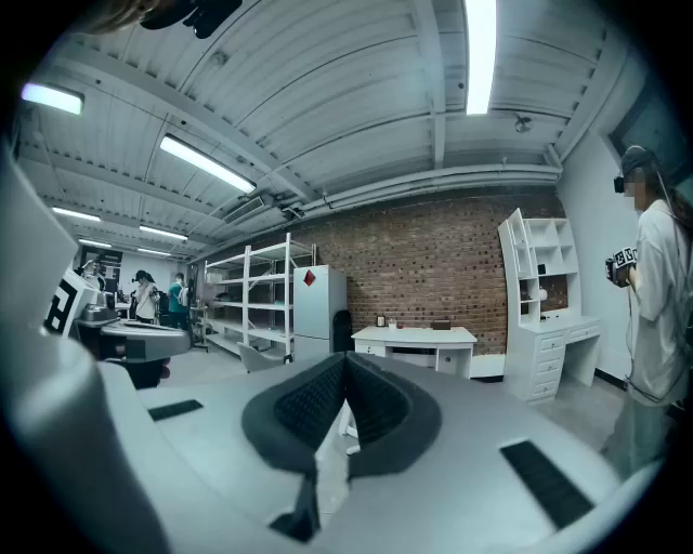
Input: Guess how far the point at <235, 226> is from the lens. [meters] Digits only.
Output: 2.91
Input: For the log: distance between the point at <458, 367> and the point at <380, 254>? [meters] Digits only.
Output: 1.69
Input: Which is further into the scene, the point at <380, 254> or the point at <233, 278>?
Output: point at <233, 278>
